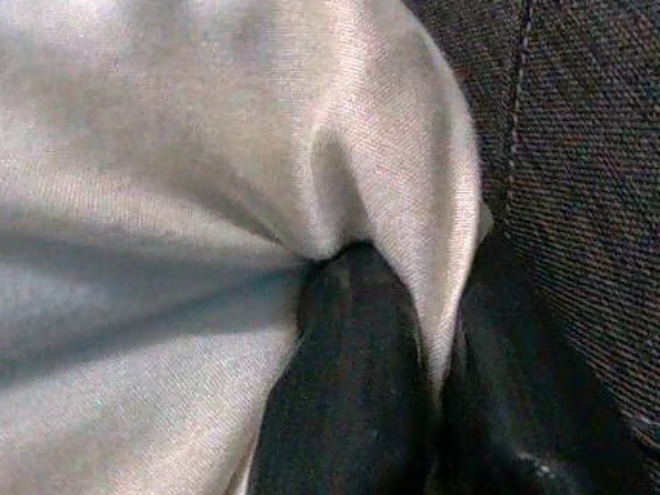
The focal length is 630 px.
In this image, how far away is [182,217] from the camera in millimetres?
80

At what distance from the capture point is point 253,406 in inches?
3.31

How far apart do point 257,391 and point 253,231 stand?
2.1 centimetres

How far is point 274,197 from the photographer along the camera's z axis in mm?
79

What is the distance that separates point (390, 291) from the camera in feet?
0.24

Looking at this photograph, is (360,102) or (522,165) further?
(522,165)

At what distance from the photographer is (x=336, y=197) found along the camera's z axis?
3.05 inches

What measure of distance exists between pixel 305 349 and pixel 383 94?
1.18 inches

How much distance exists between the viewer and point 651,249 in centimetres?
7.8

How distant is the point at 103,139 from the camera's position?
7.5 cm

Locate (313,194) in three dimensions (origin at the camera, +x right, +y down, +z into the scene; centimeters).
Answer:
(-0.2, -0.7, 7.8)

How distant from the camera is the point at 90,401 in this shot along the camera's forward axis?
84 mm

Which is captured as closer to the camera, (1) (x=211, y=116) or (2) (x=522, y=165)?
(1) (x=211, y=116)

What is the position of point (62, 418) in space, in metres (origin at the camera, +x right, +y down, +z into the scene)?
(-0.034, 0.022, 0.084)

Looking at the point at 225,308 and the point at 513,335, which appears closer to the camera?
the point at 513,335

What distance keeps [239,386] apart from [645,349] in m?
0.05

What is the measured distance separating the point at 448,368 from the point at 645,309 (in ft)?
0.09

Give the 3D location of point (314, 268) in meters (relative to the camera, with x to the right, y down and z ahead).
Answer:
(-0.002, 0.003, 0.082)

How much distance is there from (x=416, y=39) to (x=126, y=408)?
60 millimetres

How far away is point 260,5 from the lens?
74 millimetres
